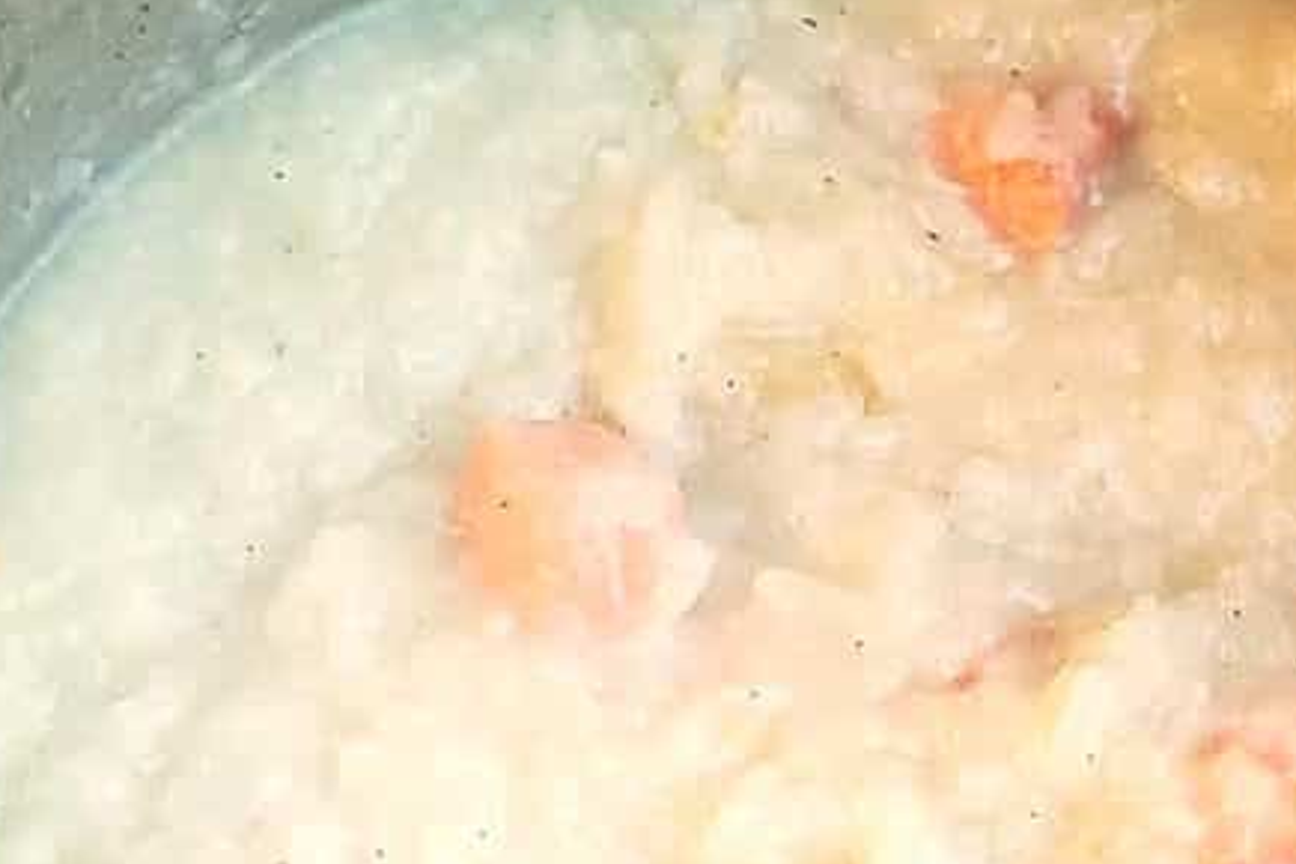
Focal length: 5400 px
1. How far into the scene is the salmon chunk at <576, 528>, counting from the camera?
0.514 metres
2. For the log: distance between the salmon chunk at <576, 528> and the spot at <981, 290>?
0.050 metres
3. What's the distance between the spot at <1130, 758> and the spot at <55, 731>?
0.103 metres
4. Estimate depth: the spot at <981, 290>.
0.532 metres
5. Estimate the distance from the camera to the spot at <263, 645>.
0.517 metres
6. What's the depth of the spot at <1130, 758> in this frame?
0.512 metres
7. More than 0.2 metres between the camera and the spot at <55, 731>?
yes
